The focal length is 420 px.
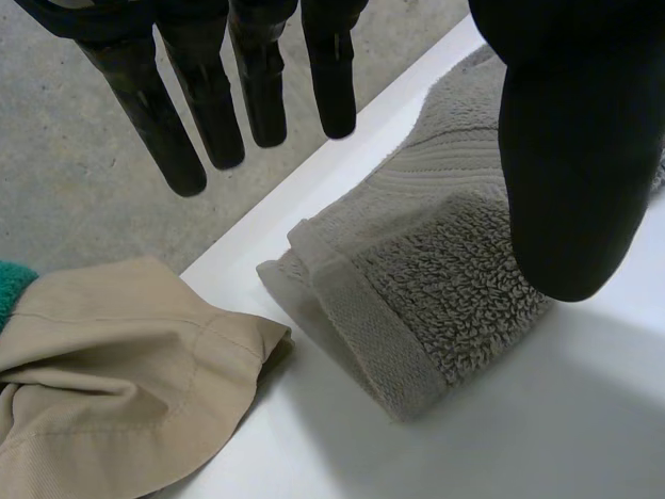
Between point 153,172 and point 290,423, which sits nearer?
point 290,423

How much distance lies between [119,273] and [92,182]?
257 millimetres

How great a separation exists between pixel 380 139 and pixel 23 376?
1.058 ft

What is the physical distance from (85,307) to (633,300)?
0.806 ft

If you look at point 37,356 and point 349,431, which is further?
point 37,356

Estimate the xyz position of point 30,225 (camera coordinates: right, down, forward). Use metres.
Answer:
(-0.345, -0.027, 0.476)

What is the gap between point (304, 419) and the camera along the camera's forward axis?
0.159 metres

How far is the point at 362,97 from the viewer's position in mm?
603

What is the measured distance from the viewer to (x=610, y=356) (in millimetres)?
105

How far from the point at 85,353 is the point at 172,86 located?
40.7 centimetres

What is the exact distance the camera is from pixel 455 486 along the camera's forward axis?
10.4 cm

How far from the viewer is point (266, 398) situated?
18.3 centimetres

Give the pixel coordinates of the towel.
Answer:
[420,285]

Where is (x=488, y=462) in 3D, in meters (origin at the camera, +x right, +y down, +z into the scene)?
(0.039, 0.053, 0.103)

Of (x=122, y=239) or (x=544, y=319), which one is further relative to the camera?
(x=122, y=239)

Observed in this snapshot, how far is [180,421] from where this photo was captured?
0.188 m

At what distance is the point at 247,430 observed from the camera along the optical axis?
0.575 feet

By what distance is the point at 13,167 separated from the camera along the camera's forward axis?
0.462 m
